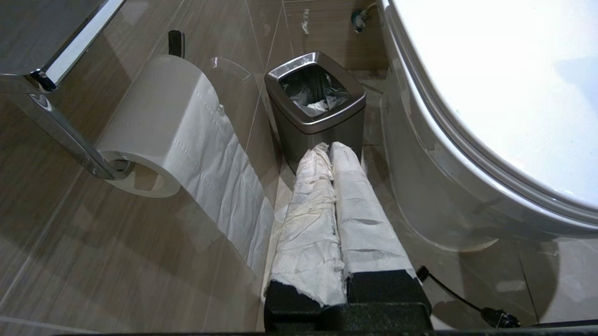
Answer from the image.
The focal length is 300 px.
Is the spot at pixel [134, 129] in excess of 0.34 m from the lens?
No

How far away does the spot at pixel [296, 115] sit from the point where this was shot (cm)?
67.5 cm

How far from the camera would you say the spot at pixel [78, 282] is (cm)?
24.8 cm

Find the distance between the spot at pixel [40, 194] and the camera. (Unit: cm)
21.5 cm

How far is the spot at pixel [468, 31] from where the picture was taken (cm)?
46.1 cm

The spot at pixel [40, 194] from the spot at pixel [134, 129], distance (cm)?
8.4 cm

